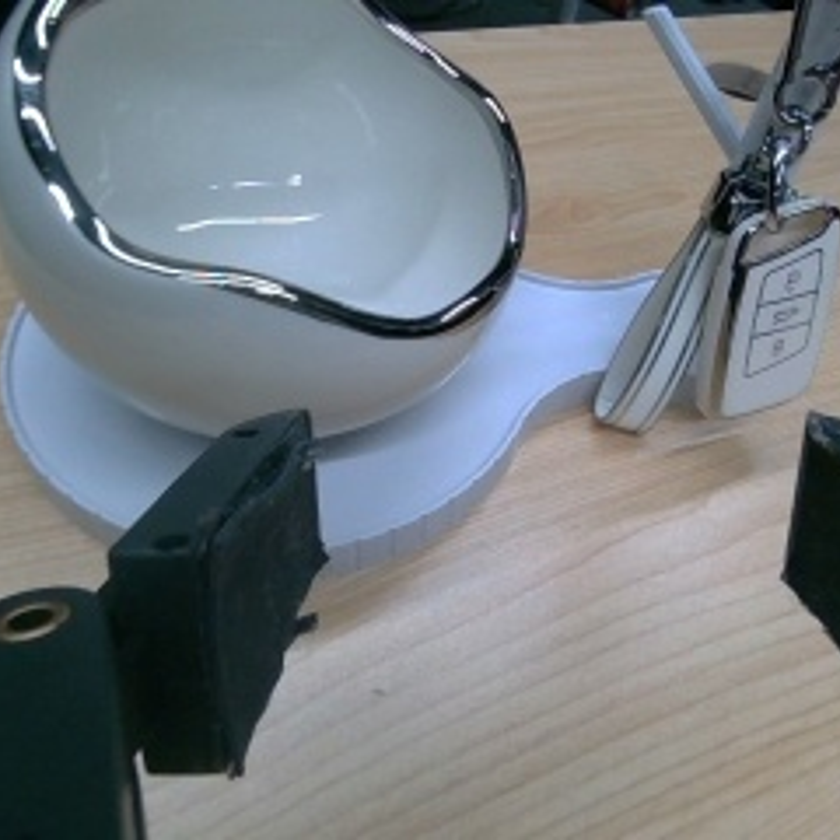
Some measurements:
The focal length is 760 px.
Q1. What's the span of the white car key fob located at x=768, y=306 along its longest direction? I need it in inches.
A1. around 2.6 in

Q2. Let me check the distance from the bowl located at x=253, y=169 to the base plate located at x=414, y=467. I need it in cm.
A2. That's roughly 10.8 cm.

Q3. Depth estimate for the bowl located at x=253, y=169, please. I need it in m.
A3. Maybe 0.240 m.

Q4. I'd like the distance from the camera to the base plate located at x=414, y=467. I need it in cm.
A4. Depth: 22.7 cm.

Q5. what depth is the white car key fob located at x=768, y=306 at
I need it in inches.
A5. The white car key fob located at x=768, y=306 sits about 8.9 in away.

